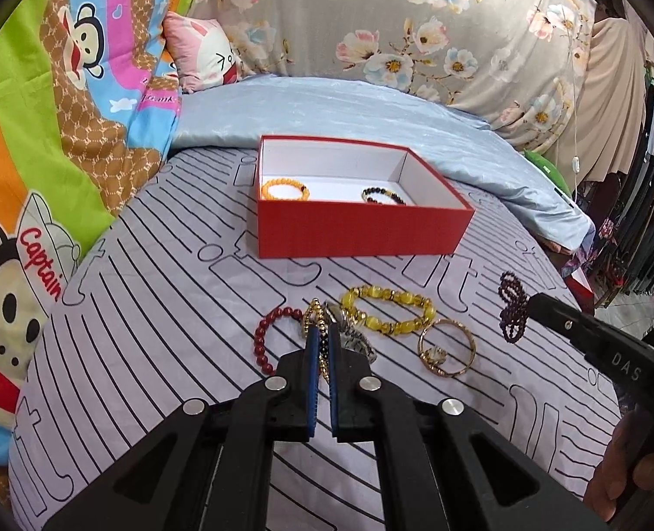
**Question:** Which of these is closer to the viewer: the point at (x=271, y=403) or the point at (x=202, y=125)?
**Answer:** the point at (x=271, y=403)

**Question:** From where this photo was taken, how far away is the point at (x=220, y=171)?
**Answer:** 36.3 centimetres

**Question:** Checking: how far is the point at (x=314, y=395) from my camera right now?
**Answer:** 7.1 centimetres

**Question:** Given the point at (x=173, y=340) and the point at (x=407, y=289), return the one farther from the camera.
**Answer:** the point at (x=407, y=289)

